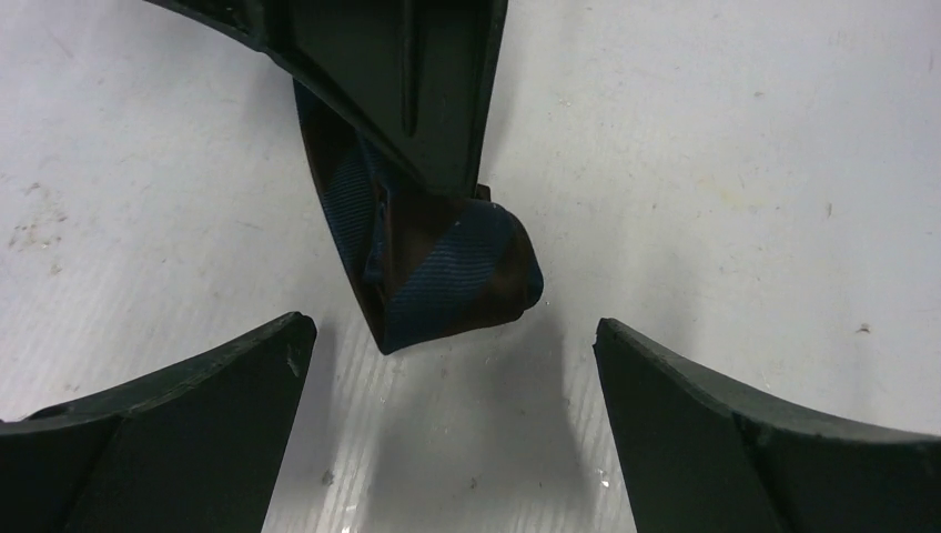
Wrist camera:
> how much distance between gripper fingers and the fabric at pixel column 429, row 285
1.6 centimetres
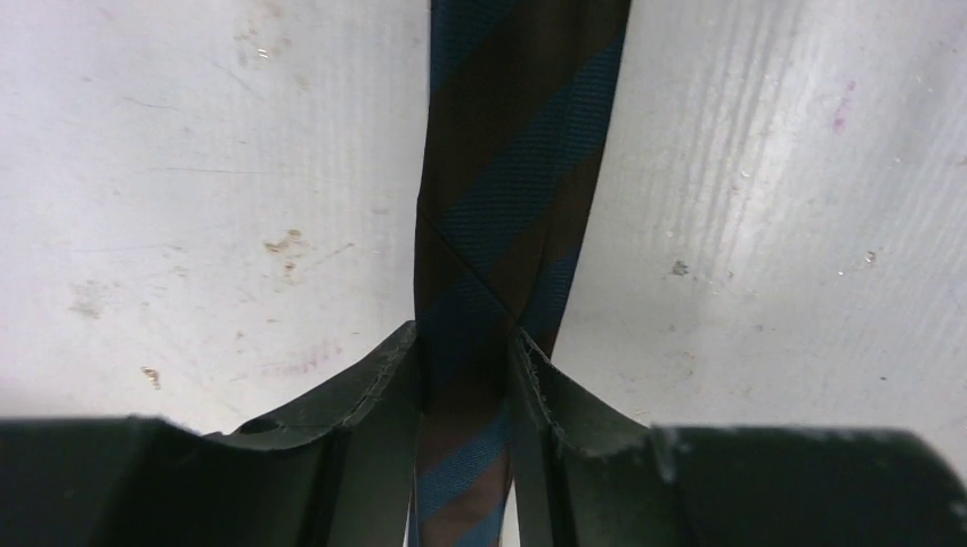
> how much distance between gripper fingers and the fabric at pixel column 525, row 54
7.9 centimetres
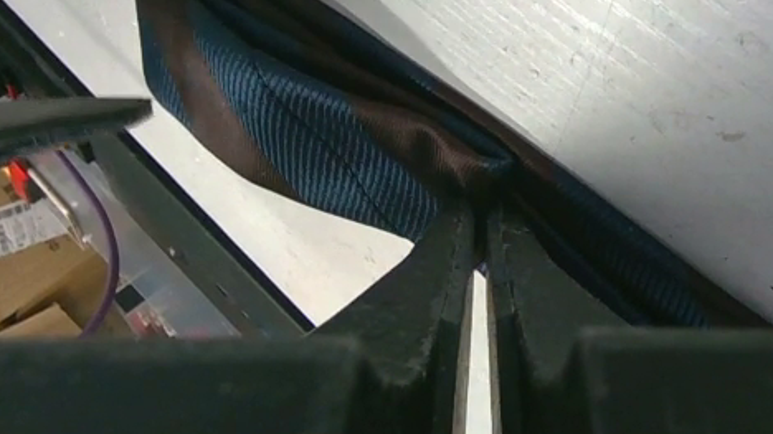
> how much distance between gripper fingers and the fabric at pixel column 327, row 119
3.7 centimetres
